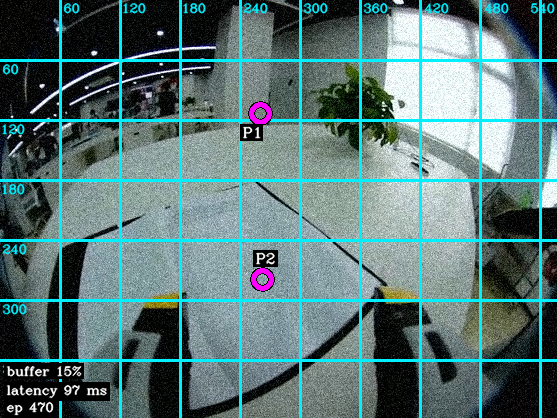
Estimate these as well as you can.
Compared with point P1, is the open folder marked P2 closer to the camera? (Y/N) Y
